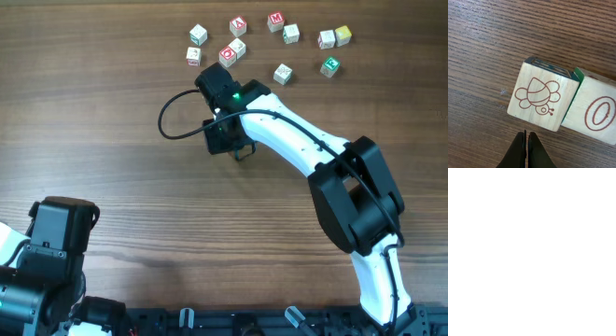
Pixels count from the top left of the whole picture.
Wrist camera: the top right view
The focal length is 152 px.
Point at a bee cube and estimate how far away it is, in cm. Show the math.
Position in the image: (540, 95)
Opposite edges: (516, 83), (568, 104)
Span in pixels = √((568 - 516)² + (104 - 83)²) = 56 px
Real span ≈ 2.9 cm
Distance = focal length × real span / span in pixels = 152 × 2.9 / 56 = 7.9 cm
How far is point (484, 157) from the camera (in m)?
0.13
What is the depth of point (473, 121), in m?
0.12
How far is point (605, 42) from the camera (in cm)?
9.3
